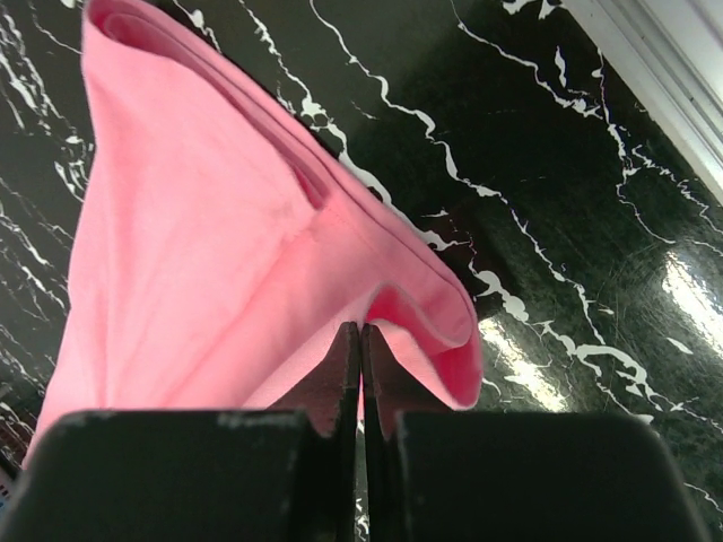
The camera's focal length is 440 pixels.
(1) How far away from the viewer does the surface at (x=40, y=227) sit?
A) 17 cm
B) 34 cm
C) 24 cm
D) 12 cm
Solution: B) 34 cm
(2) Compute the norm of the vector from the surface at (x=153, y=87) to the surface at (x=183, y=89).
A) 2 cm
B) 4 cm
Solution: A) 2 cm
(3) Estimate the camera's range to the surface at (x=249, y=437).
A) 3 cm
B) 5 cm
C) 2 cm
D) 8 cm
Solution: A) 3 cm
